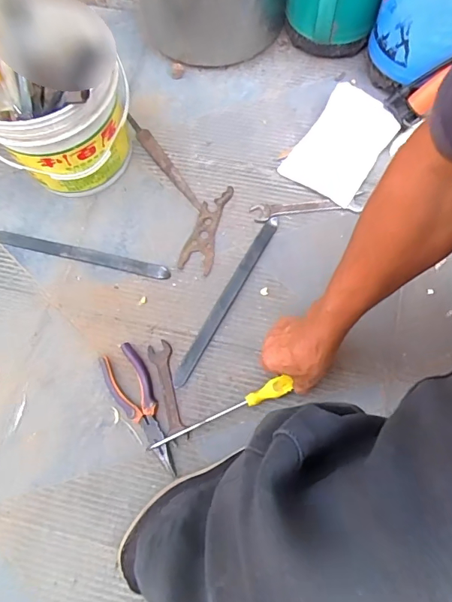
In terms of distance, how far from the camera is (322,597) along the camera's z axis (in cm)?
11.7

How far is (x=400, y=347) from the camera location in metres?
0.638

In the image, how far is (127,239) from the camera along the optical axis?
2.273 feet

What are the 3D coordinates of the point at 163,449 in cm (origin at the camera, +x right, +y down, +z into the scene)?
(-8.1, 19.3, 58.7)

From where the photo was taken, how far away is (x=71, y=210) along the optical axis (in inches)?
27.98

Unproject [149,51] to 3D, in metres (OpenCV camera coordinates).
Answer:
(-0.140, -0.454, 0.821)

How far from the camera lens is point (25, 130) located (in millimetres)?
548

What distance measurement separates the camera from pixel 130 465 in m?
0.592

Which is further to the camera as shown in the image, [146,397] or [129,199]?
[129,199]

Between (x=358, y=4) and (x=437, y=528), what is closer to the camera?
(x=437, y=528)

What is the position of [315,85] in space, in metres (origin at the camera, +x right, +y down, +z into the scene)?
(0.156, -0.374, 0.786)

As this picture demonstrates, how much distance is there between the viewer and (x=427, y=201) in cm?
32.7

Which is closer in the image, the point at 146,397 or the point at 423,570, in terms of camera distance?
the point at 423,570

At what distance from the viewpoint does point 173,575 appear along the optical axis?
10.43 inches

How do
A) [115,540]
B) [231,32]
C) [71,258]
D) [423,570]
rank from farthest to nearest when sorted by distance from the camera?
[231,32] > [71,258] > [115,540] > [423,570]

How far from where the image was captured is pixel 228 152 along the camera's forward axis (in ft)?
2.452

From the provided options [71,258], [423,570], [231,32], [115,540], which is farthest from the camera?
[231,32]

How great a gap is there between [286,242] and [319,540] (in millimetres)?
592

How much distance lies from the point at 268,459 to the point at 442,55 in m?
0.709

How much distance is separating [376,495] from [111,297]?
22.74 inches

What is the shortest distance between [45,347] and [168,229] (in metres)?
0.250

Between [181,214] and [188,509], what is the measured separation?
17.98 inches

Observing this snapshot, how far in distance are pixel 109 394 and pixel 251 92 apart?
0.558 meters
